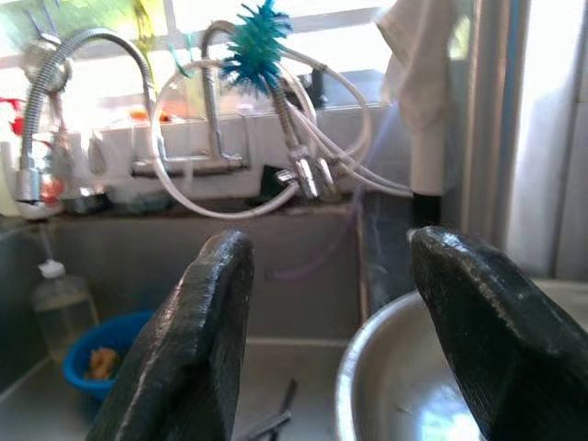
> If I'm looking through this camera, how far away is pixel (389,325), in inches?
approximately 7.5 in
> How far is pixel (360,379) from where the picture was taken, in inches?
approximately 6.2 in
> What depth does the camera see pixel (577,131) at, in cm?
approximately 20.9 cm
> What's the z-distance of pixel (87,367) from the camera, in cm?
approximately 55.4 cm
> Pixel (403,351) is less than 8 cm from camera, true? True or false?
false
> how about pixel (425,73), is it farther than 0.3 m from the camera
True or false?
true
